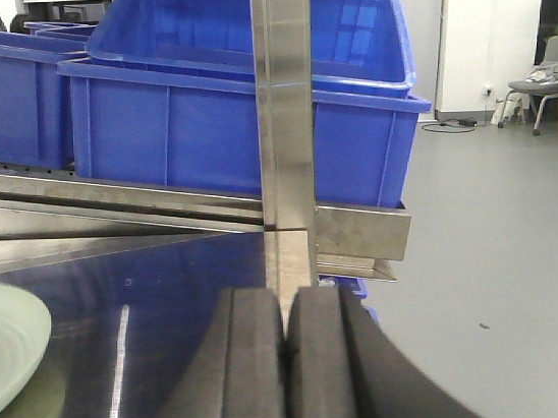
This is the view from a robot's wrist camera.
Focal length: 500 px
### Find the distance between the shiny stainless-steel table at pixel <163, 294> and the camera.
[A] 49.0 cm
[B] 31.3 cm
A

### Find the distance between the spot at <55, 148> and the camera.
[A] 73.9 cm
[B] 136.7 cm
A

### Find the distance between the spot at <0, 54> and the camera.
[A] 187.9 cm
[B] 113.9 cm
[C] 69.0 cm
C

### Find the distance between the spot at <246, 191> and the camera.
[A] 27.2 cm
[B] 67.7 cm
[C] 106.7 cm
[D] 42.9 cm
B

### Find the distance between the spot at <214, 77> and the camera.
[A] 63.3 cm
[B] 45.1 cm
A

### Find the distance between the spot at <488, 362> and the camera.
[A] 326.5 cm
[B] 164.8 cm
B

